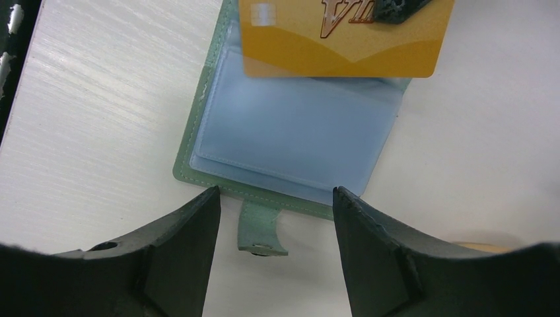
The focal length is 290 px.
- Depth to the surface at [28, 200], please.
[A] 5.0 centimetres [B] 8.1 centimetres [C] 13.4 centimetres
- [C]
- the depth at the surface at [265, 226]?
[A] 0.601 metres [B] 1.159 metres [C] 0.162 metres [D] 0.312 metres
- [C]
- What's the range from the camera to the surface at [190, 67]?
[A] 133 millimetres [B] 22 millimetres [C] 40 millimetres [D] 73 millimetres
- [A]
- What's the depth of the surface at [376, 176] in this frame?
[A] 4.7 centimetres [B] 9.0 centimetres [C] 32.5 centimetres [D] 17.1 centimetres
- [D]
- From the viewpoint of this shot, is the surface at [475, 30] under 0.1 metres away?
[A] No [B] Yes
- [A]
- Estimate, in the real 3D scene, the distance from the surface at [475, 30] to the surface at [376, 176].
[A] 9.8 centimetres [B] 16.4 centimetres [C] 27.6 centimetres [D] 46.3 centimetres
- [A]
